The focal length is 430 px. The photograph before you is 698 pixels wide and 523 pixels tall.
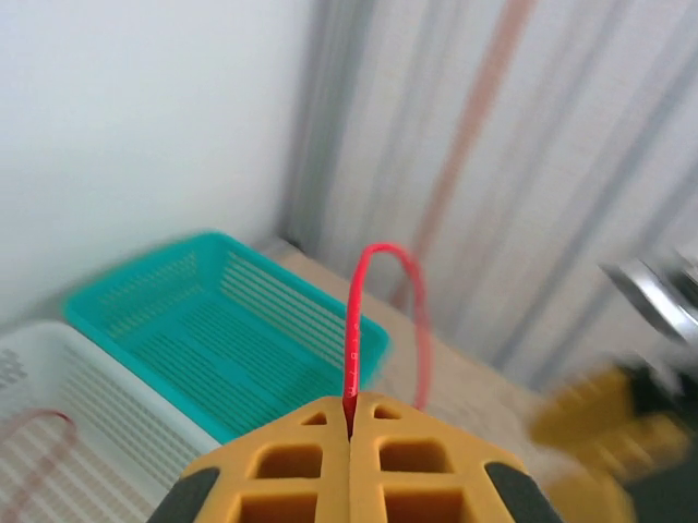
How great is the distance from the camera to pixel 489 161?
0.673 m

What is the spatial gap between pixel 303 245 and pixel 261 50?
0.415 metres

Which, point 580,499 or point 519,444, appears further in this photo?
point 519,444

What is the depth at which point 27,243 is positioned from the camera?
49.9 centimetres

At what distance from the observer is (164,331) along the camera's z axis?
0.627m

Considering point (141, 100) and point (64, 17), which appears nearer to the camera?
point (64, 17)

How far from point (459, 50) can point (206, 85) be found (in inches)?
14.85

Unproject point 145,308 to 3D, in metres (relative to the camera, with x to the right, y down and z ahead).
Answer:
(-0.291, 0.073, 0.618)

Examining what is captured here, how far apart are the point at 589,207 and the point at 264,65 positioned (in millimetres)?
546

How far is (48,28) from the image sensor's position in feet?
1.354

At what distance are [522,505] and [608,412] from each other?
8.89 inches

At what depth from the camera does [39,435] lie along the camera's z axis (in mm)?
468

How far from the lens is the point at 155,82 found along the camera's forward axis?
21.07 inches

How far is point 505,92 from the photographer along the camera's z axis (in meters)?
0.622

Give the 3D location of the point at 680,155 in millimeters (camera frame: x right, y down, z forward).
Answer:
(432, -133, 542)

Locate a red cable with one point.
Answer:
[353,316]

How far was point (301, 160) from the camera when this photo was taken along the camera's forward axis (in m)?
0.859
